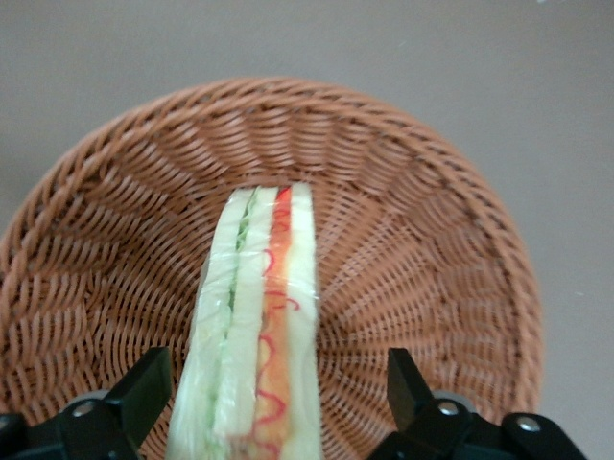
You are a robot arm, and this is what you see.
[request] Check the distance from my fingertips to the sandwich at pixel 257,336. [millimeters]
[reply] Approximately 25 mm.
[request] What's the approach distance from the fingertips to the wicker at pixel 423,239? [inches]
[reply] The wicker at pixel 423,239 is 3.0 in ahead.
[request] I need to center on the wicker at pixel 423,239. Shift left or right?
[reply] The wicker at pixel 423,239? right.
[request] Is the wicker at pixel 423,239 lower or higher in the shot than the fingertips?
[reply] In the shot, the wicker at pixel 423,239 appears higher than the fingertips.
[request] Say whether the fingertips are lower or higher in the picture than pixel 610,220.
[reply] The fingertips are lower in the picture.
